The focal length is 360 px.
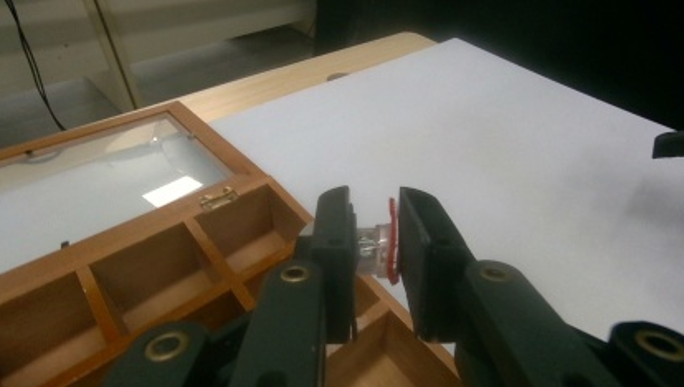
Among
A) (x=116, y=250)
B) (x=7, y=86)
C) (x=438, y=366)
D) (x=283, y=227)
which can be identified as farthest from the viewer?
(x=7, y=86)

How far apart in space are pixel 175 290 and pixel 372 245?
20.7 cm

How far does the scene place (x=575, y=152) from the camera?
42.0cm

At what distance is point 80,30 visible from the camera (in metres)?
1.144

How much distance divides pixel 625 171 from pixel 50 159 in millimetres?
588

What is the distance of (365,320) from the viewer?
19.6 cm

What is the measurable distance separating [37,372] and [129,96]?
4.697 feet

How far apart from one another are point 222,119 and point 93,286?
24.2cm

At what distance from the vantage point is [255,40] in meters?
2.045

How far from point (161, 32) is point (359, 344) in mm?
1497

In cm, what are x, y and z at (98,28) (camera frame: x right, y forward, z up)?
(-81.3, 118.5, 54.8)

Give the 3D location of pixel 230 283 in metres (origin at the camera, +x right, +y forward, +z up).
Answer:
(-0.064, 0.204, -0.051)

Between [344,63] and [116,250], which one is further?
[344,63]

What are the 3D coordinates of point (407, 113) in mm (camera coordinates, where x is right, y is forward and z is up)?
(80, 444, 99)

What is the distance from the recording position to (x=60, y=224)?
281mm

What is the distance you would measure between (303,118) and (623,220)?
34.5cm

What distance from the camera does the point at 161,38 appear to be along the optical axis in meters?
1.350

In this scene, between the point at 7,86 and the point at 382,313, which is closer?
the point at 382,313

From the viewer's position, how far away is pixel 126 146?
34.4cm

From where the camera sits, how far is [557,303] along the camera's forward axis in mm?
274

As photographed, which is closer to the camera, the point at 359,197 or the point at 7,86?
the point at 359,197

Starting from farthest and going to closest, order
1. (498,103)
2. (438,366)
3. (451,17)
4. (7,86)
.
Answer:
(7,86)
(451,17)
(498,103)
(438,366)

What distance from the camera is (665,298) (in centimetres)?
28.7
